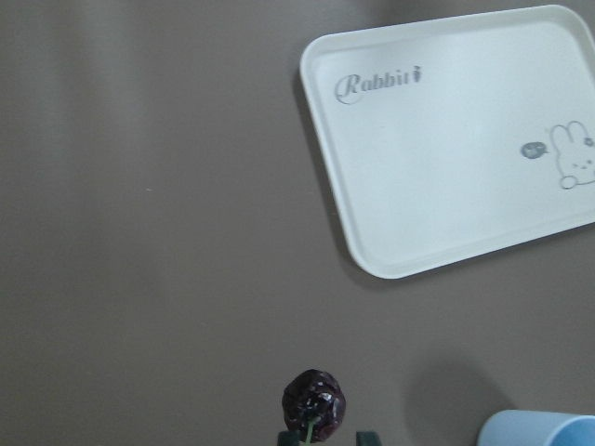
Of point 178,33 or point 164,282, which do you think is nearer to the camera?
point 164,282

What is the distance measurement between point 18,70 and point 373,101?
0.292m

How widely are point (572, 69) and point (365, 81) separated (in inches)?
8.79

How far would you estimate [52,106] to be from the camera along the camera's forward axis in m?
0.337

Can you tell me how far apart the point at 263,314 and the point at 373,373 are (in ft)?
0.315

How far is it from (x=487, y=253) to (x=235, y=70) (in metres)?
0.268

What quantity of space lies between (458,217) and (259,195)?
17.3cm

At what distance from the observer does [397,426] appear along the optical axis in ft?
1.074

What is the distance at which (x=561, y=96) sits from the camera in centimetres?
42.5

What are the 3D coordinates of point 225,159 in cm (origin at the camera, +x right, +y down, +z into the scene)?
(-5.9, -5.4, 35.2)

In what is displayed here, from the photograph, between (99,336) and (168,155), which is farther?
(168,155)

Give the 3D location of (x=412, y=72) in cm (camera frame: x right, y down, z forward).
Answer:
(10.6, -14.2, 40.1)

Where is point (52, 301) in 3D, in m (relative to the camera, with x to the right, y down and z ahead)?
(-0.174, 0.054, 0.305)

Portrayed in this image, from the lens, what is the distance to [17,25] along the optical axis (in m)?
0.347

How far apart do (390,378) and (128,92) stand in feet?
1.012

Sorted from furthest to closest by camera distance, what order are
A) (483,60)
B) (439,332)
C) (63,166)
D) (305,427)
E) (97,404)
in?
(483,60), (439,332), (63,166), (97,404), (305,427)

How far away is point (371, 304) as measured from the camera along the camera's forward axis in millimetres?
345

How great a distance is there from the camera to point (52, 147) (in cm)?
33.0

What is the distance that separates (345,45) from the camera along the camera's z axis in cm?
39.0

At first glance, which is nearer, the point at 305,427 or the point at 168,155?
the point at 305,427

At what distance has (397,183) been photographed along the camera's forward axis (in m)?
0.372

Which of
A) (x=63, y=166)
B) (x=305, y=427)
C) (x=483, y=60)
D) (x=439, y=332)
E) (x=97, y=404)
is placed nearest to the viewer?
(x=305, y=427)

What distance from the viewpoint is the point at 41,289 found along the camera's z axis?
1.003ft
